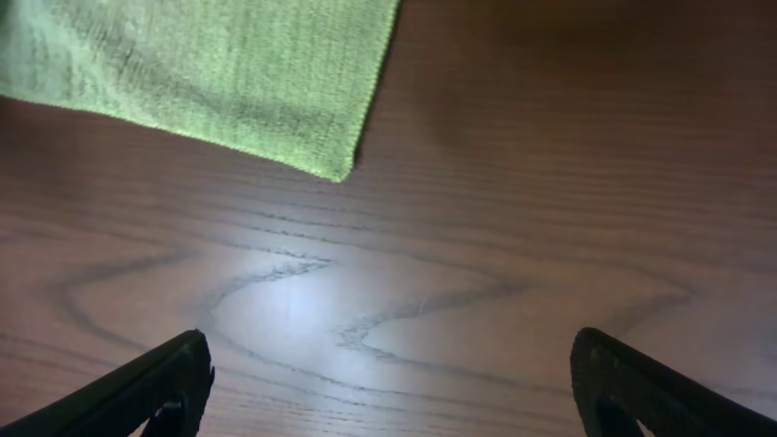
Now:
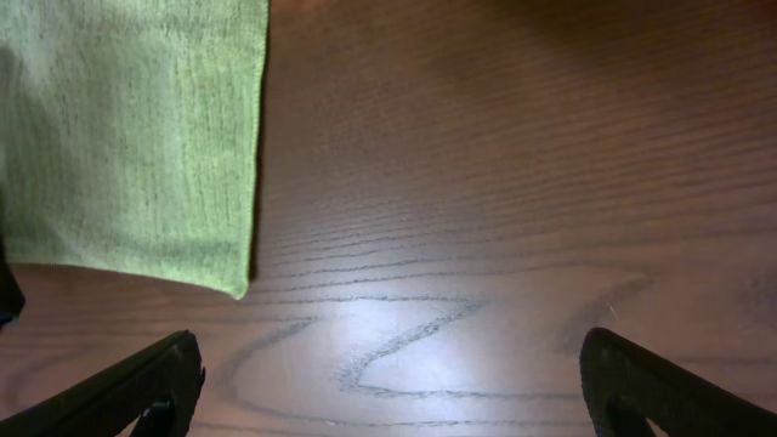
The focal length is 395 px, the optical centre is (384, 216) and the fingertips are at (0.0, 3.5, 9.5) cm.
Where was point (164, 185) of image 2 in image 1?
[261, 26]
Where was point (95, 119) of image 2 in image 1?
out of view
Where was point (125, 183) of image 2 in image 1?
[204, 18]
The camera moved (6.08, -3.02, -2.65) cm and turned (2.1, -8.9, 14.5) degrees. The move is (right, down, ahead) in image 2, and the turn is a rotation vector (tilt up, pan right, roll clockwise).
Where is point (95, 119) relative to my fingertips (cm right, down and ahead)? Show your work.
Match in image 1: out of view, so can't triangulate
Estimated depth ≈ 25.4 cm
Right of the camera ≈ -18.9 cm
Down from the camera ≈ -6.3 cm
From the fingertips = (right, down, depth) - fingertips = (-18.9, -6.3, 25.4) - (0.0, 3.5, 9.5) = (-18.9, -9.8, 15.9) cm
Would closing now pinch that exact spot? no
